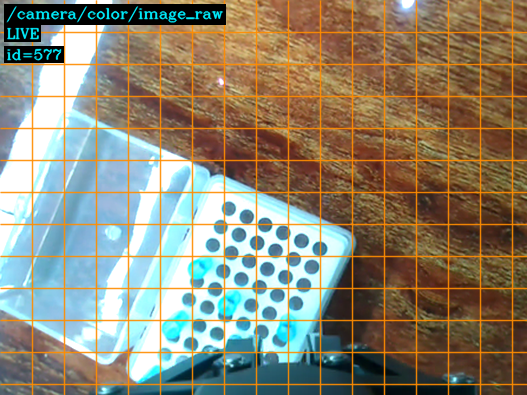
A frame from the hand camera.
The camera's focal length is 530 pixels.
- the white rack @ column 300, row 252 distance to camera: 28.1 centimetres
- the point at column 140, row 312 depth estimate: 34.7 centimetres
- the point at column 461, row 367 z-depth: 33.2 centimetres
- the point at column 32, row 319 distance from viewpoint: 35.3 centimetres
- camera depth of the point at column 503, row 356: 32.9 centimetres
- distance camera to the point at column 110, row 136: 34.6 centimetres
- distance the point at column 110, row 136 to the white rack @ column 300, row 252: 15.0 centimetres
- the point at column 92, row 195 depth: 34.7 centimetres
